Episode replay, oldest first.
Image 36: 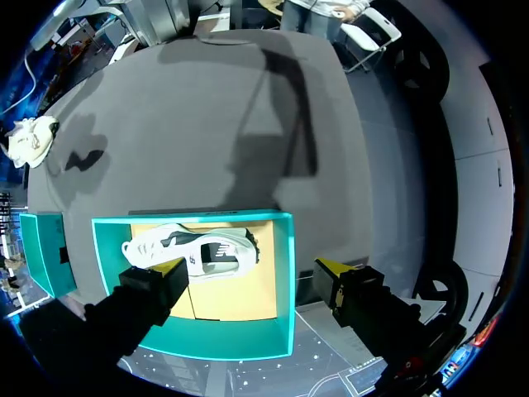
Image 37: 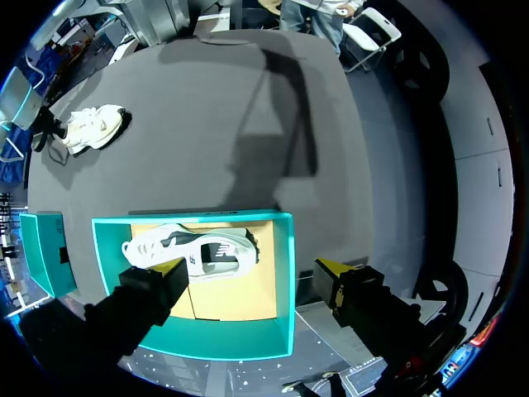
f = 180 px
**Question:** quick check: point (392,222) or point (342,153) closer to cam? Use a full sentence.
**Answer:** Of point (342,153) and point (392,222), the one nearer the lens is point (342,153).

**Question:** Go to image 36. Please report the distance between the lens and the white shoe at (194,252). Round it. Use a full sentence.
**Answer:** Seen from the camera, the white shoe at (194,252) lies at a depth of 10 inches.

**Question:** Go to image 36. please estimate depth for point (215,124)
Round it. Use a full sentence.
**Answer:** The depth of point (215,124) is 15 inches.

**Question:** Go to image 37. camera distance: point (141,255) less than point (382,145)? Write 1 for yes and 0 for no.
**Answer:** 1

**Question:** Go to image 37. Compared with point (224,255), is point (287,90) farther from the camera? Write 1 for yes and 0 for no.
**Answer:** 1

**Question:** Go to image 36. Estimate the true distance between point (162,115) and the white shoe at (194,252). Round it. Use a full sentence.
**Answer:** Measured in 3D, the distance from point (162,115) to the white shoe at (194,252) is 14 inches.

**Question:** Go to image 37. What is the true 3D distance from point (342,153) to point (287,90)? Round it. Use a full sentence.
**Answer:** The distance of point (342,153) from point (287,90) is about 9 inches.

